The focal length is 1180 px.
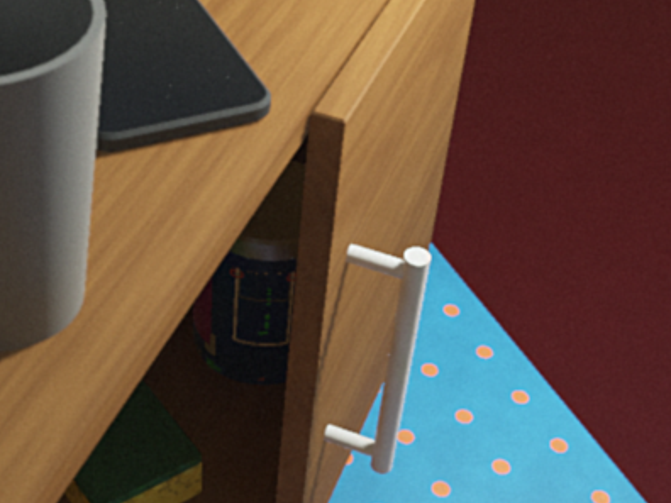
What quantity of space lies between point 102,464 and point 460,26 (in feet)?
0.983

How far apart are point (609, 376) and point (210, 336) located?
59.06 inches

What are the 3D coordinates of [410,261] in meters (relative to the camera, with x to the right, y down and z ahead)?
(0.032, 0.004, 0.504)

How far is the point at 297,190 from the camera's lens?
68.0 centimetres

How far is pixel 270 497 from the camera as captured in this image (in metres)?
0.662

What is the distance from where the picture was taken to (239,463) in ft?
2.221

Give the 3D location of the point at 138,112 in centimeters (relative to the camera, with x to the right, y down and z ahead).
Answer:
(-7.0, -5.0, 41.8)

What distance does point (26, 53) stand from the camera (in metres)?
0.330

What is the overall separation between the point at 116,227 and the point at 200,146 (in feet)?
0.173

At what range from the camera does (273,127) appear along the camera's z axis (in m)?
0.432

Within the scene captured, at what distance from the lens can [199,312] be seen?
2.317ft

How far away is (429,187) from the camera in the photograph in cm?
69.0

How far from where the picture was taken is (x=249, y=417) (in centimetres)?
70.3

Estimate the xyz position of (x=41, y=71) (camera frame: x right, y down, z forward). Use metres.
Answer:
(-0.069, -0.042, 0.275)

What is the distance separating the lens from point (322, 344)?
0.523 meters
